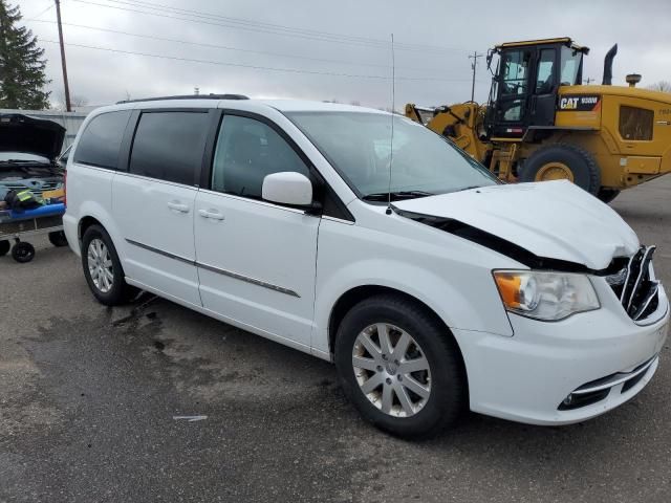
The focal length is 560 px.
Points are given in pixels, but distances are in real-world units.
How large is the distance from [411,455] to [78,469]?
5.35 feet

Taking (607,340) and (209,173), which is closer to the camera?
(607,340)

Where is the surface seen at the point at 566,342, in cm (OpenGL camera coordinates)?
(98, -39, -238)

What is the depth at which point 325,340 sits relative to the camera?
10.4 ft

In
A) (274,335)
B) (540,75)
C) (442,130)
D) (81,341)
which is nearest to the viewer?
(274,335)

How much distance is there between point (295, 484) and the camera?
260cm

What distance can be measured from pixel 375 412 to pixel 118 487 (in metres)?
1.29

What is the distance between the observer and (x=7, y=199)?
6684mm

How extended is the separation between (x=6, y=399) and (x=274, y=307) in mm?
1723

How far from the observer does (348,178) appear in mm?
3102

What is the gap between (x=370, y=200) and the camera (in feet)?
9.80

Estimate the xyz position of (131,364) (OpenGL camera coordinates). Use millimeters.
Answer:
(-1422, -786, -3904)

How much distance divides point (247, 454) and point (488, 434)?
1.26 m

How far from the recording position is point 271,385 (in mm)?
3586

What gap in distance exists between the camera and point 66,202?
5312 millimetres

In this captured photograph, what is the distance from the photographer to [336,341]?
122 inches

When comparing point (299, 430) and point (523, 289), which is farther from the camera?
point (299, 430)

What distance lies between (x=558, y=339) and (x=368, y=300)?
0.94m

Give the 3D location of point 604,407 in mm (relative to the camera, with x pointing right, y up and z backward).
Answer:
(1234, -715, -2570)

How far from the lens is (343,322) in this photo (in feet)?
9.89

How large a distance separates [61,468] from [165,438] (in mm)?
502

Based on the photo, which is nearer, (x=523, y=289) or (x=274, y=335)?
(x=523, y=289)

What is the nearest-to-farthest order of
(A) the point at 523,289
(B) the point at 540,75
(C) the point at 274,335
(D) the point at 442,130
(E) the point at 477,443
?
(A) the point at 523,289, (E) the point at 477,443, (C) the point at 274,335, (B) the point at 540,75, (D) the point at 442,130
